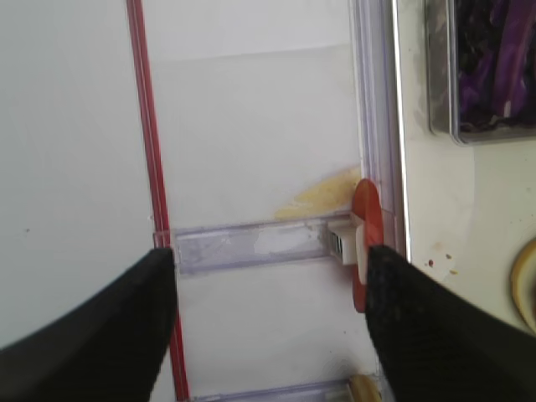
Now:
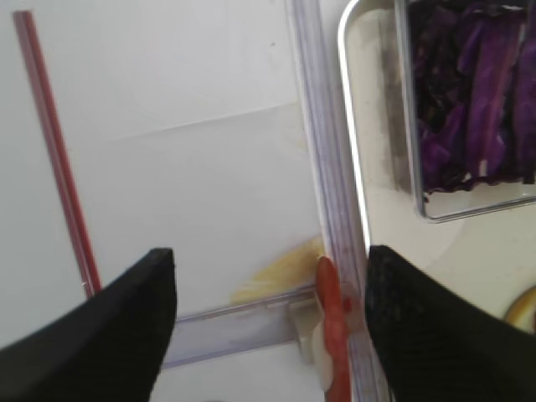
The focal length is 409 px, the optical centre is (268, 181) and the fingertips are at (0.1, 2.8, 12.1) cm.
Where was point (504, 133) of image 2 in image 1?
[526, 79]
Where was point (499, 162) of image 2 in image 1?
[521, 105]
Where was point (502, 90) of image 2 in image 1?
[527, 41]
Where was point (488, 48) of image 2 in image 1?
[516, 5]
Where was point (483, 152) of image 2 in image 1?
[509, 94]
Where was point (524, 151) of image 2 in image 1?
out of view
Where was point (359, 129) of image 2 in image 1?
[402, 72]
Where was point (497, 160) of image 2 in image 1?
[520, 102]
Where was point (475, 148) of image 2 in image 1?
[501, 90]
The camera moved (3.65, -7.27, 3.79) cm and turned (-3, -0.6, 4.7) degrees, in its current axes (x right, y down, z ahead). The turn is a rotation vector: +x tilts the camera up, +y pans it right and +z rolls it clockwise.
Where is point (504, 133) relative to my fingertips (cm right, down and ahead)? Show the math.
Match in image 1: (526, 79)
Lens distortion: small
With the camera's turn undone = (526, 79) rotated by (3, 0.6, -4.7) degrees = (526, 34)
Shift in y = 34 - 133 = -99 px
Pixels from centre = 34 - 181 = -147 px
Depth = (focal length * move down - pixels from centre * move ahead) / shift = (409 * (-7.27) - (-147) * 3.79) / (-99) = (-2973.43 - (-557.13)) / (-99) = -2416.3 / (-99) = 24.4 cm
Right of the camera: about 13.9 cm
Down from the camera: about -2.8 cm
From the fingertips = (right, down, depth) - fingertips = (13.9, -2.8, 24.4) - (0.1, 2.8, 12.1) = (13.8, -5.6, 12.3) cm
Would the fingertips close on that exact spot? no
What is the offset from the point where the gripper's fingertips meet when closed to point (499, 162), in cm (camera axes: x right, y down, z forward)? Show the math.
Match in image 1: (521, 105)
Lens distortion: small
With the camera's turn undone = (521, 105) rotated by (3, 0.6, -4.7) degrees = (522, 61)
Shift in y = 61 - 162 = -101 px
Pixels from centre = 61 - 181 = -120 px
Depth = (focal length * move down - pixels from centre * move ahead) / shift = (409 * (-7.27) - (-120) * 3.79) / (-101) = (-2973.43 - (-454.8)) / (-101) = -2518.63 / (-101) = 24.9 cm
Right of the camera: about 13.8 cm
Down from the camera: about -1.1 cm
From the fingertips = (right, down, depth) - fingertips = (13.8, -1.1, 24.9) - (0.1, 2.8, 12.1) = (13.7, -3.9, 12.8) cm
Would the fingertips close on that exact spot? no
